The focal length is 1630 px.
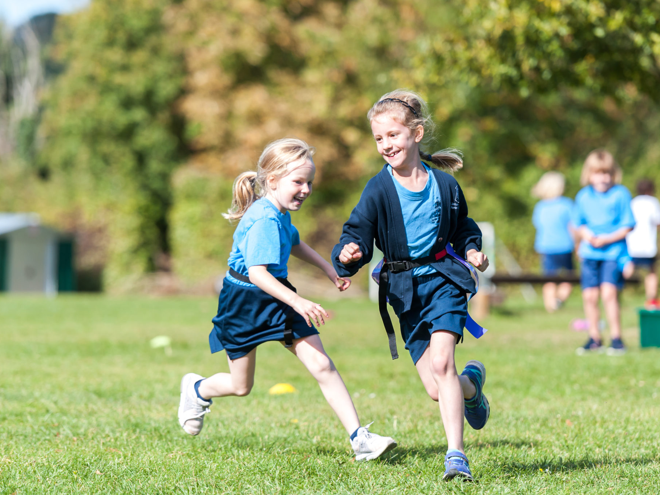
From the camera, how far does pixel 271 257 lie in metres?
7.59

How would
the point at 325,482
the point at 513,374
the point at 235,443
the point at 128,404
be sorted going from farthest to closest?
the point at 513,374 → the point at 128,404 → the point at 235,443 → the point at 325,482

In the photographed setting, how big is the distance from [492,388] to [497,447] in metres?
4.06

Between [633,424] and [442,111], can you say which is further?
[442,111]

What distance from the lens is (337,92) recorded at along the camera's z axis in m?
45.6

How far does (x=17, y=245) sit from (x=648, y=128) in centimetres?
2100

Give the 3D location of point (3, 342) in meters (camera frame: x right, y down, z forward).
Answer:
(-3.75, 1.09, 18.70)

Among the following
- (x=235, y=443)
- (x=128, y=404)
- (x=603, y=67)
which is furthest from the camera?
(x=603, y=67)

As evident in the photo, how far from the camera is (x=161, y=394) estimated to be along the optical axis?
39.1 ft

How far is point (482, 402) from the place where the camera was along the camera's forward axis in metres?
7.91

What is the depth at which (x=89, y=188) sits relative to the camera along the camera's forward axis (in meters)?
61.0

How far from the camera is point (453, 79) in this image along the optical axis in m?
29.9

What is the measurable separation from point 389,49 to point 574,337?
23.9 m

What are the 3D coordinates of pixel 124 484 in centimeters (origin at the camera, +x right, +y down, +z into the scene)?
(-86, 100, 684)

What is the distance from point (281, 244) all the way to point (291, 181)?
311 millimetres

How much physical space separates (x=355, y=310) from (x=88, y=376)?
17367mm

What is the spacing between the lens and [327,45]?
45.3 meters

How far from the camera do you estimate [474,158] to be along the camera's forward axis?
42690mm

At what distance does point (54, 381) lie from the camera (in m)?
13.1

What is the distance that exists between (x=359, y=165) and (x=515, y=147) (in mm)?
4635

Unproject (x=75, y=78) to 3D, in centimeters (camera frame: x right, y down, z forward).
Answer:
(-939, -621, 5990)

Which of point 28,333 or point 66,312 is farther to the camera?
point 66,312

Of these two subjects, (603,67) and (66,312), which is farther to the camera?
(66,312)
